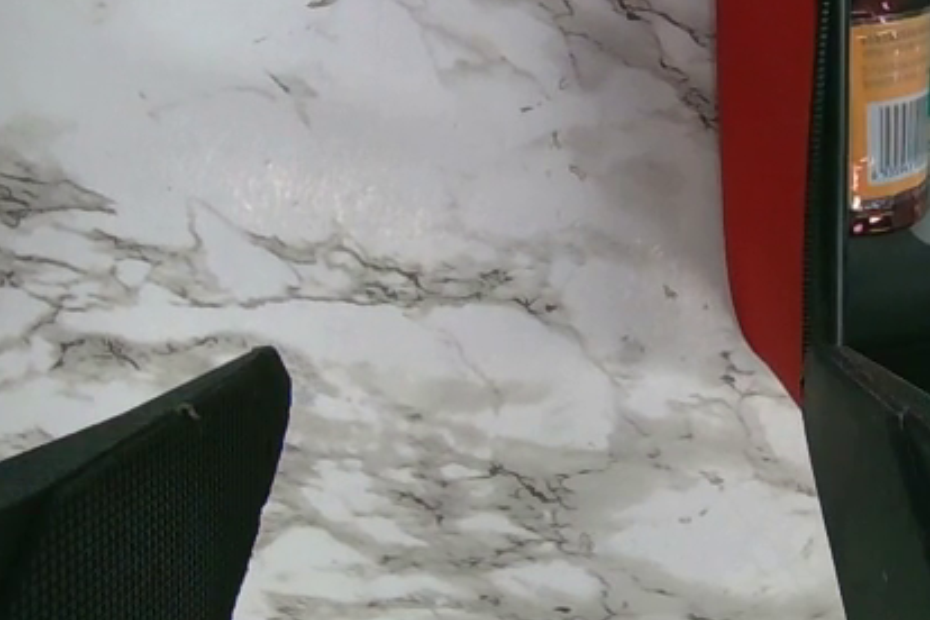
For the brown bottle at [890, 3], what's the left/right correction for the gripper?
right by 8.6 centimetres
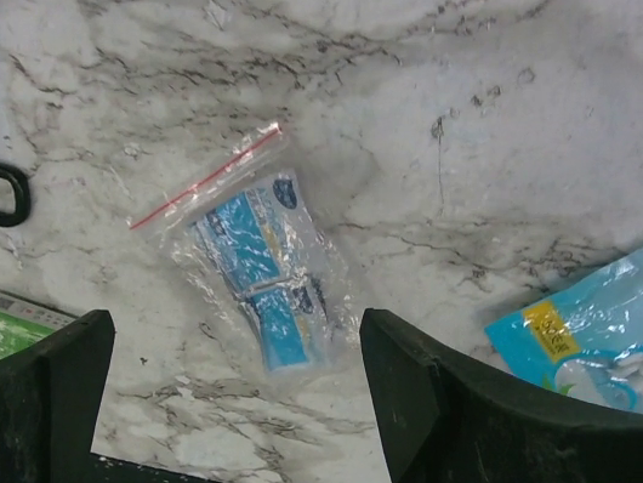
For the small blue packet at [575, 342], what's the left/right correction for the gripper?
right by 15.3 centimetres
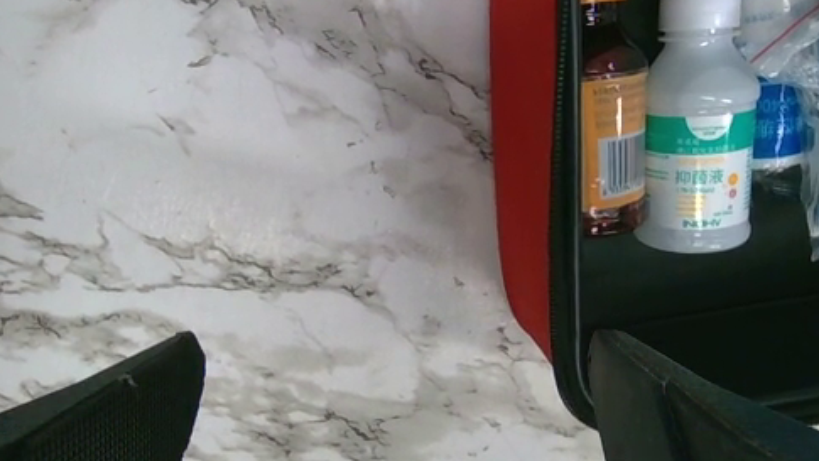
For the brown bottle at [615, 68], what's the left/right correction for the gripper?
right by 7.4 centimetres
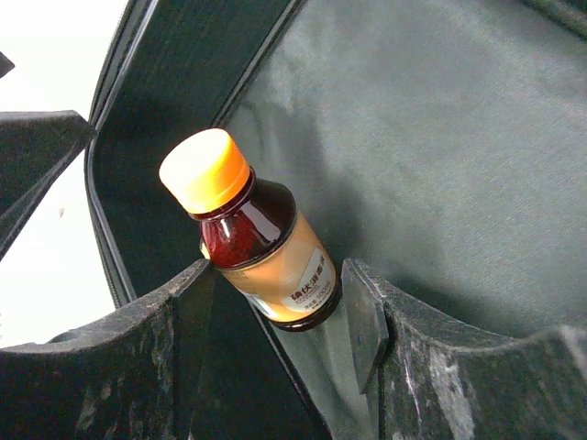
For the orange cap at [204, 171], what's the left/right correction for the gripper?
left by 2.2 centimetres
